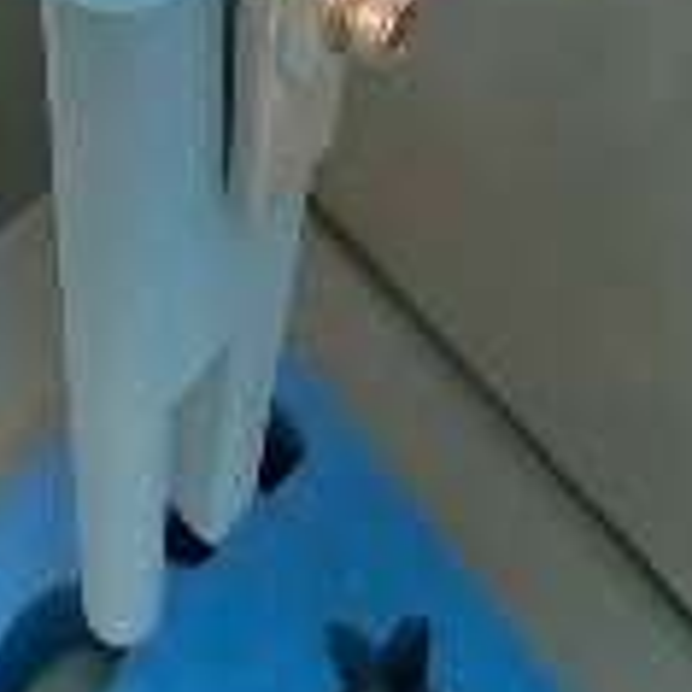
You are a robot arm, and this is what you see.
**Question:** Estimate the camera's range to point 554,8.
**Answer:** About 36 centimetres.

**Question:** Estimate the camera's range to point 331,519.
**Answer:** About 30 centimetres.

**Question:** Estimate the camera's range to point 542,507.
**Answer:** About 37 centimetres.

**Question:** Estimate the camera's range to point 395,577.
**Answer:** About 29 centimetres.

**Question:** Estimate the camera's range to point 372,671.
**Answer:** About 30 centimetres.

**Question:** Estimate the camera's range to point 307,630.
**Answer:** About 28 centimetres.

